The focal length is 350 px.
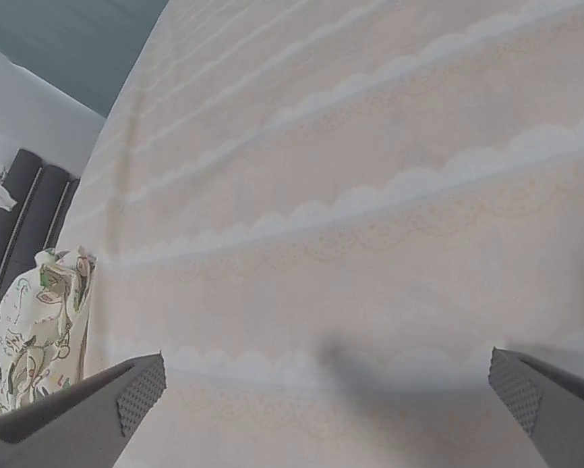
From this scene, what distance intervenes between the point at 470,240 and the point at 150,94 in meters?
0.526

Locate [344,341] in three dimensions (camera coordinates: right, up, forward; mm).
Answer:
(21, -44, 140)

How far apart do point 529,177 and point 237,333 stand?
0.154 m

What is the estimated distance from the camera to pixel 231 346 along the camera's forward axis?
181 millimetres

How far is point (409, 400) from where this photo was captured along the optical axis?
0.376ft

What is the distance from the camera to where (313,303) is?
6.14 inches

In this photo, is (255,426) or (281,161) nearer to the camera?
(255,426)

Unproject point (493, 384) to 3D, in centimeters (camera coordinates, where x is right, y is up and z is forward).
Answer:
(5.9, -4.7, 9.3)

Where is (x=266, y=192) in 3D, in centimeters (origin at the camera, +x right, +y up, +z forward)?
(-1.5, 2.5, 21.0)

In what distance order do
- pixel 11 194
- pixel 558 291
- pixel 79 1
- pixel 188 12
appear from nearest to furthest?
1. pixel 558 291
2. pixel 188 12
3. pixel 79 1
4. pixel 11 194

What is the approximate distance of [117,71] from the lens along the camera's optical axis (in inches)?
71.55

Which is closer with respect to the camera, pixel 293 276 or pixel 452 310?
pixel 452 310

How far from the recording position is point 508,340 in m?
0.099

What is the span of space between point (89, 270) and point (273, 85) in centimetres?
28.9

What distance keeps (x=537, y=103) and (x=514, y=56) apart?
3.1 centimetres

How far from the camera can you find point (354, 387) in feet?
0.427

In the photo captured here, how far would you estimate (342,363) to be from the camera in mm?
137

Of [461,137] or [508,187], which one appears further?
[461,137]

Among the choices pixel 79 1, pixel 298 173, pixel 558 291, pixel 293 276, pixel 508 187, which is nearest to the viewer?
pixel 558 291

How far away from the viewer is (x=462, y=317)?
112mm

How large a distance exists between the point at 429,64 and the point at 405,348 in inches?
5.47

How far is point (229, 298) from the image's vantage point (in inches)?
7.69

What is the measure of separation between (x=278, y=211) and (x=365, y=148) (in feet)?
0.196
